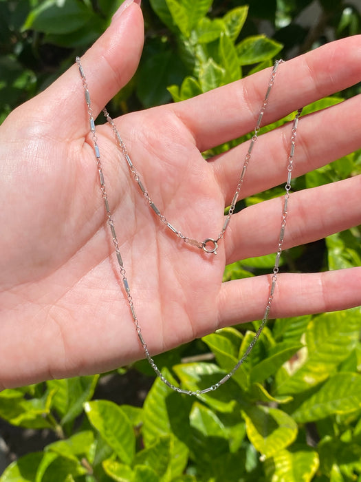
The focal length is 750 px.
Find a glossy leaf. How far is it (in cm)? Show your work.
Location: (168, 422)
Endpoints: (158, 378), (179, 473)
Size in pixels = √((179 - 158)² + (473 - 378)²) = 97 px
Actual size ≈ 4.1 cm
Distance = focal length · actual size / size in pixels = 750 · 4.1 / 97 = 31.7 cm
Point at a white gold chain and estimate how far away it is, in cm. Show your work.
Location: (202, 244)
Endpoints: (78, 57), (219, 385)
Size in pixels = √((219 - 78)² + (385 - 57)²) = 357 px
Actual size ≈ 14.7 cm
Distance = focal length · actual size / size in pixels = 750 · 14.7 / 357 = 30.9 cm
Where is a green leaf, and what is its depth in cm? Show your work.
Location: (322, 350)
Endpoints: (277, 394), (359, 308)
Size in pixels = √((359 - 277)² + (394 - 308)²) = 119 px
Actual size ≈ 4.9 cm
Distance = focal length · actual size / size in pixels = 750 · 4.9 / 119 = 30.9 cm
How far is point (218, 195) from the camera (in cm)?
31.4
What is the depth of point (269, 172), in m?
0.312
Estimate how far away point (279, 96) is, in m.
0.299
